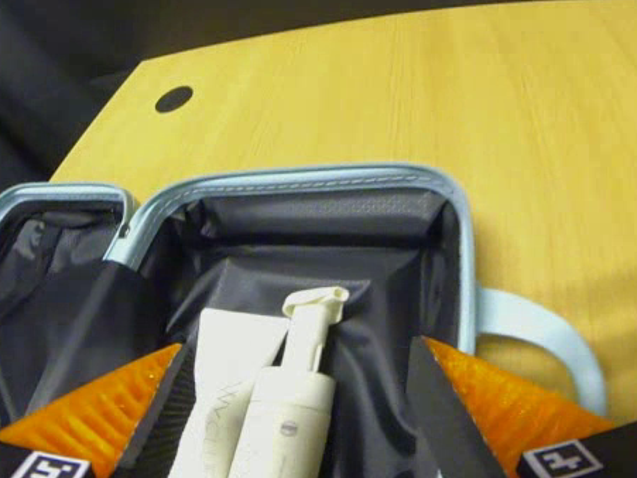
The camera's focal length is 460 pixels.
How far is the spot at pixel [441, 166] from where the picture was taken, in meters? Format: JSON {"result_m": 0.375}
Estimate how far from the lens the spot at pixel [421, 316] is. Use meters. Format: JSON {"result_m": 0.273}
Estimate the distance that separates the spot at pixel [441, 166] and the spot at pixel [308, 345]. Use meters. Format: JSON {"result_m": 0.211}
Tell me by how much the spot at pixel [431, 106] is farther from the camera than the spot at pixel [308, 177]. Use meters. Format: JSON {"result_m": 0.131}
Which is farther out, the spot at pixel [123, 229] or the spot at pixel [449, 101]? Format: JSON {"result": "spot at pixel [449, 101]"}
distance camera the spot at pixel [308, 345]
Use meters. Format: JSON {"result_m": 0.265}
